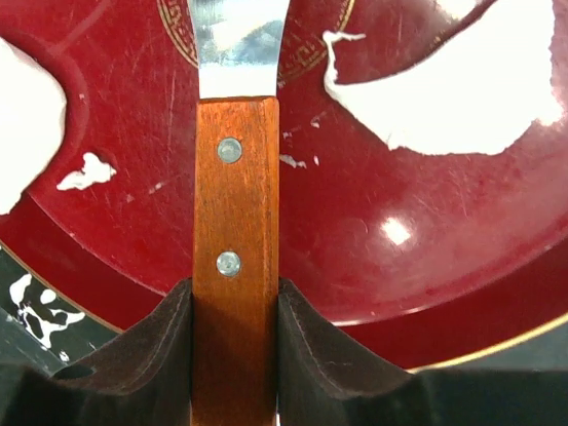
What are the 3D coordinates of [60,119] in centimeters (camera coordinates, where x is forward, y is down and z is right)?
(17.5, -3.8, -9.2)

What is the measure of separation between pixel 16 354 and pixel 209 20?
0.246m

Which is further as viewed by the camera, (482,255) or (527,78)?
(482,255)

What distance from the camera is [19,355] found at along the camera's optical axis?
10.25 inches

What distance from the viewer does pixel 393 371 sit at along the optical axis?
0.077 metres

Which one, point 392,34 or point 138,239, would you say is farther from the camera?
point 138,239

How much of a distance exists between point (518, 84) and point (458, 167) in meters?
0.032

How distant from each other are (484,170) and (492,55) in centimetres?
3.9

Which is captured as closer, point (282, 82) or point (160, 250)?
point (282, 82)

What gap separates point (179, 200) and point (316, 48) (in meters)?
0.082

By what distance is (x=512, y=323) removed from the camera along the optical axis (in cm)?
16.2

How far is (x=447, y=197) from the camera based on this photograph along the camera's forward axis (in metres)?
0.170

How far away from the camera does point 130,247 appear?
0.202 m

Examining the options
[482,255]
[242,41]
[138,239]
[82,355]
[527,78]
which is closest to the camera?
[242,41]

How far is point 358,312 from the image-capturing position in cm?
19.2

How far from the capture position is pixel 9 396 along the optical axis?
0.031 metres

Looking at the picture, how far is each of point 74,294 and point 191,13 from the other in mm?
135

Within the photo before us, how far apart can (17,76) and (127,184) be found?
0.195 feet

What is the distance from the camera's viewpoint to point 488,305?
0.172m

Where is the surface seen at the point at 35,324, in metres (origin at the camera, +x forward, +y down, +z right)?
(0.242, 0.065, -0.144)

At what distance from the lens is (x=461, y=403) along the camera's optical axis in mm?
33

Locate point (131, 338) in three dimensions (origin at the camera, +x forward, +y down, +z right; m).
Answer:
(0.089, 0.026, -0.032)

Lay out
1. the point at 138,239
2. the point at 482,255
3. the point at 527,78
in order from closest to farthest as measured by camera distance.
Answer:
the point at 527,78
the point at 482,255
the point at 138,239
